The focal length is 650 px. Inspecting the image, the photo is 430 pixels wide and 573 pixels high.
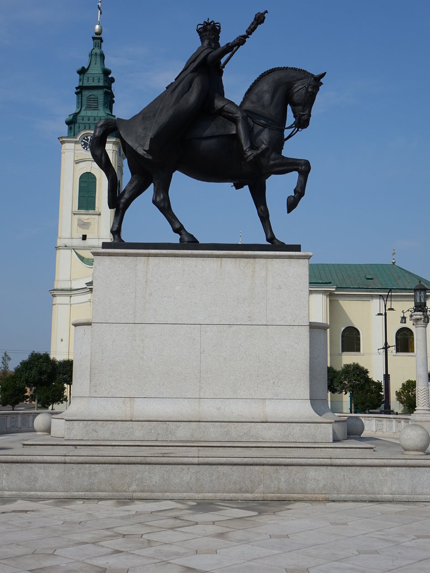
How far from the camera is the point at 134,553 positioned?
630 centimetres

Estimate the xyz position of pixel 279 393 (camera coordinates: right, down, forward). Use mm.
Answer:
(1037, 1723, 10441)

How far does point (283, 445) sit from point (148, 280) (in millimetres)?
3421

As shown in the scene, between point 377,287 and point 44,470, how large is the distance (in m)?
60.4

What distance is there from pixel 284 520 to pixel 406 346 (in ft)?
201

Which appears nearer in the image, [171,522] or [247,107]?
[171,522]

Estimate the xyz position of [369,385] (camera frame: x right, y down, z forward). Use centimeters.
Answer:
(1267, 818, 5319)

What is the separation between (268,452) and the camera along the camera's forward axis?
938cm

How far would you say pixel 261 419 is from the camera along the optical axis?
10.2 meters

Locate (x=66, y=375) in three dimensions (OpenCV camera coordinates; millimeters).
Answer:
(-13719, 8217, 59640)

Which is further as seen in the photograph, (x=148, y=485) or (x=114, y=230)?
(x=114, y=230)

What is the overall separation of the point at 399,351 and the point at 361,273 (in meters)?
10.2

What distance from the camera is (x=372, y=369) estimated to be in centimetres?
6541

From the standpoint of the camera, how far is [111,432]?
10054 millimetres

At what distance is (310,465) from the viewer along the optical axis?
9.14m

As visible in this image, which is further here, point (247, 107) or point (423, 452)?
point (247, 107)

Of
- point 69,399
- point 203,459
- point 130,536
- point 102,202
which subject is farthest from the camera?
point 102,202

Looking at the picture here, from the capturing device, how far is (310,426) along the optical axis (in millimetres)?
10114

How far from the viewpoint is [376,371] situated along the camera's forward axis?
64911 millimetres

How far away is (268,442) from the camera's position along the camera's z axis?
9800 millimetres

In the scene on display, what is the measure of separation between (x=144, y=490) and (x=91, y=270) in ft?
224

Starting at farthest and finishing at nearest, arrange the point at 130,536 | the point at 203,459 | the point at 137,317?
the point at 137,317 → the point at 203,459 → the point at 130,536

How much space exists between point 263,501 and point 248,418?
151cm
